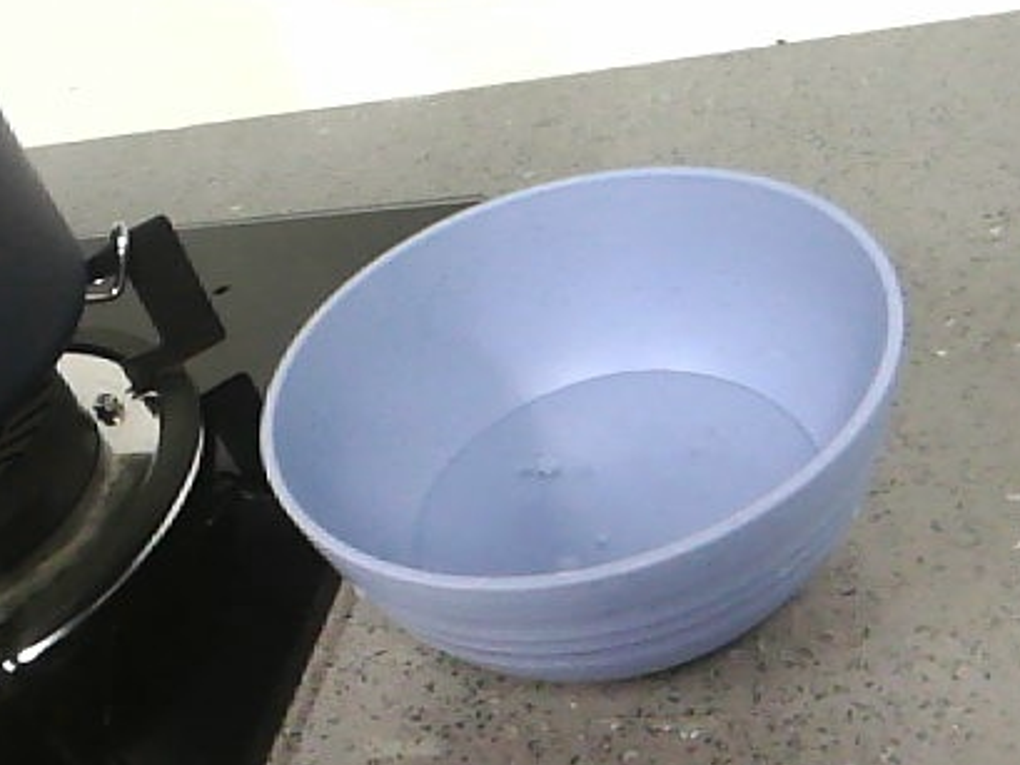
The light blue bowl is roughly 14.1 centimeters across.
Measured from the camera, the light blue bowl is 35.2 centimeters away.
